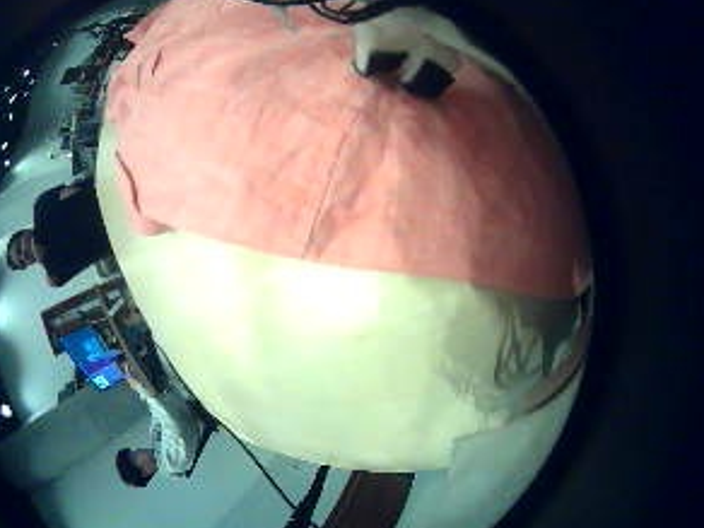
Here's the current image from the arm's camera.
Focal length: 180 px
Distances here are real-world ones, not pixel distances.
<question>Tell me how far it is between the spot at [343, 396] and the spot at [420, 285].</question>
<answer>0.089 m.</answer>
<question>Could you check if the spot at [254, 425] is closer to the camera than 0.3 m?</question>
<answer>Yep.</answer>
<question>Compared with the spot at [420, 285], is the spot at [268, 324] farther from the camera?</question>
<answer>Yep.</answer>
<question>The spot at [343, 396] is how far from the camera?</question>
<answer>0.107 m.</answer>
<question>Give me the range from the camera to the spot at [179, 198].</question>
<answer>0.067 m.</answer>
